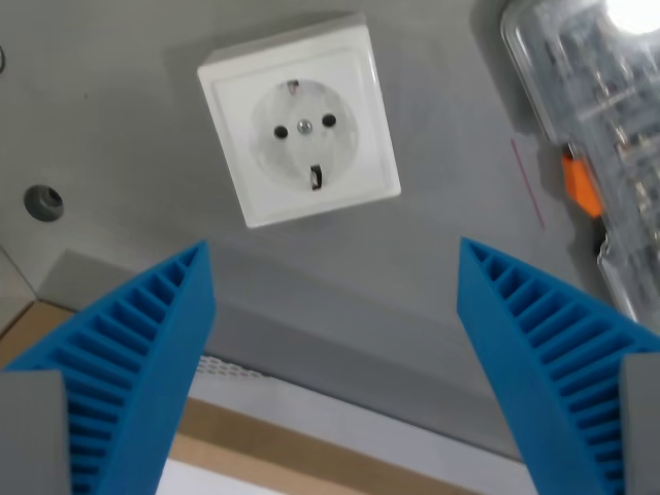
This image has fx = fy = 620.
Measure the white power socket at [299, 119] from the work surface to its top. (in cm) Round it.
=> about 5 cm
